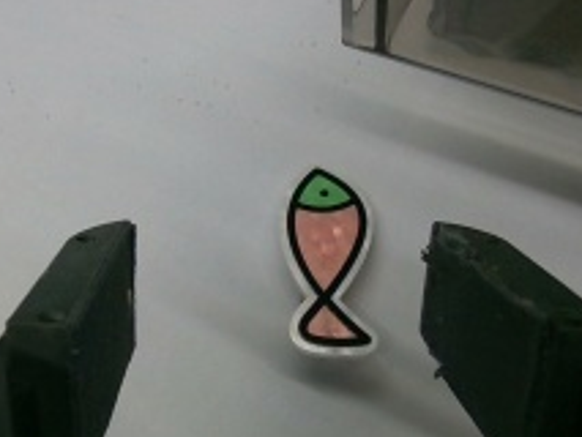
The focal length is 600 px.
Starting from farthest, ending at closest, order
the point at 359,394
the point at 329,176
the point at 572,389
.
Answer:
the point at 329,176, the point at 359,394, the point at 572,389

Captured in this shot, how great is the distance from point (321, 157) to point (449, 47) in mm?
82

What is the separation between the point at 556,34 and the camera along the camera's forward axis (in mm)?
82

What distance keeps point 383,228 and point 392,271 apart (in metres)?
0.012

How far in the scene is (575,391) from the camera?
75 millimetres

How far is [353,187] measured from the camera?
0.167m

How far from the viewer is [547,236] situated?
6.16 inches

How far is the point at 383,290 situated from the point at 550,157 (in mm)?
58

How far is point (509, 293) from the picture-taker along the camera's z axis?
0.269ft

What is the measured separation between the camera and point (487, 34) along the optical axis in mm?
87

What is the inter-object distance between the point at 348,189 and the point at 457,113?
39mm

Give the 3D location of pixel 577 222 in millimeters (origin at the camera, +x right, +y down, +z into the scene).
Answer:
(72, 1, 157)

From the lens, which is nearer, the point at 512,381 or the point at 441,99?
the point at 512,381

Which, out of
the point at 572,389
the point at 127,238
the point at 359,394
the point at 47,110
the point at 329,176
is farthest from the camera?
the point at 47,110

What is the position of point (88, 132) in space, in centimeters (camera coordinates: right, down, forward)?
(-6.4, -2.7, 18.3)

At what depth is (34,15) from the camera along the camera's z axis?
0.207 meters

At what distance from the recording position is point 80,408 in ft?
0.226

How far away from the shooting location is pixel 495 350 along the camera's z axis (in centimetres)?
8.4

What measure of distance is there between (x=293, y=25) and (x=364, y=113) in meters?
0.041

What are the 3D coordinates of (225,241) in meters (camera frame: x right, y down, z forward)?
(-0.018, 0.006, 0.163)

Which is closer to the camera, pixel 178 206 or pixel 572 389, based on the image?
pixel 572 389

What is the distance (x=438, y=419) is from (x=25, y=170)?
5.41 inches

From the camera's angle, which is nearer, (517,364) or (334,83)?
(517,364)
